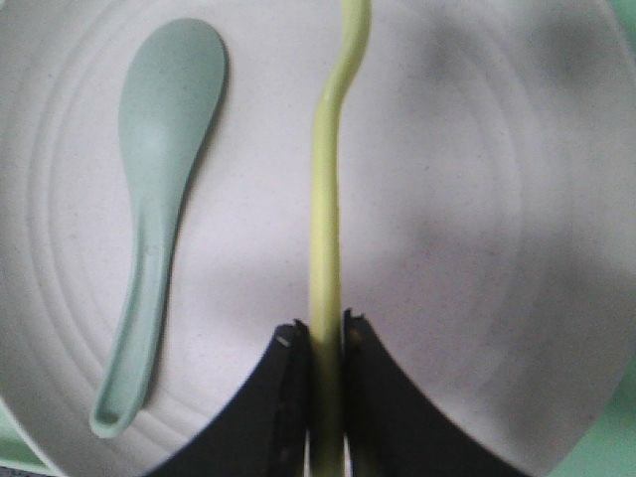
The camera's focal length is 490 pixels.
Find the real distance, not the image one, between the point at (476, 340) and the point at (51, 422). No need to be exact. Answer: roughly 15 cm
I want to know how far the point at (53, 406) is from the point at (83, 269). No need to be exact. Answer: roughly 5 cm
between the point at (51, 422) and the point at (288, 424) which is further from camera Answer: the point at (51, 422)
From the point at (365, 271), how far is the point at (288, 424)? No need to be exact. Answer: roughly 10 cm
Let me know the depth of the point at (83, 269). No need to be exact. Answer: roughly 19 cm
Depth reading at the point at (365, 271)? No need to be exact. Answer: roughly 17 cm
